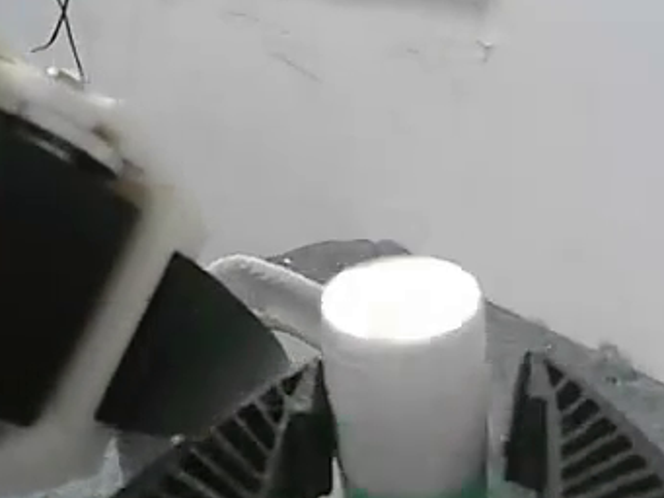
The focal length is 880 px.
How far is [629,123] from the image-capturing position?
1.806ft

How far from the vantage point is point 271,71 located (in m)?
0.934

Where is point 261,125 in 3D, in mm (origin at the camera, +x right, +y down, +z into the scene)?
(-77, -136, 970)

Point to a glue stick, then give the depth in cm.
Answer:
(400, 323), 11.0 cm

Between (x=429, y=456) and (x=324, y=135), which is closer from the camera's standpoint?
(x=429, y=456)

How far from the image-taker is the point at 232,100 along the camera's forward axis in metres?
1.023

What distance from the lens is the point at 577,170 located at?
1.942 feet

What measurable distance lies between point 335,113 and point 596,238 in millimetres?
334

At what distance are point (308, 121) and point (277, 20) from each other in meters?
0.114

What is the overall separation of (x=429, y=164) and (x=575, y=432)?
63.4 cm

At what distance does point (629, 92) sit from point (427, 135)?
0.212m

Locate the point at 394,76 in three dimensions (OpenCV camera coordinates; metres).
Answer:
(0.054, -0.149, 0.753)

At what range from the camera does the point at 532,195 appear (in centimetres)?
63.2

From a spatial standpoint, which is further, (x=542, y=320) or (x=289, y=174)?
(x=289, y=174)

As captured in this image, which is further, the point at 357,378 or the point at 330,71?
the point at 330,71

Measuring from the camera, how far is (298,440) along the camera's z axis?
4.49 inches

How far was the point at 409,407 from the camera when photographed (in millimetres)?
111

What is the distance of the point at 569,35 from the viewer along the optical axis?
0.582m
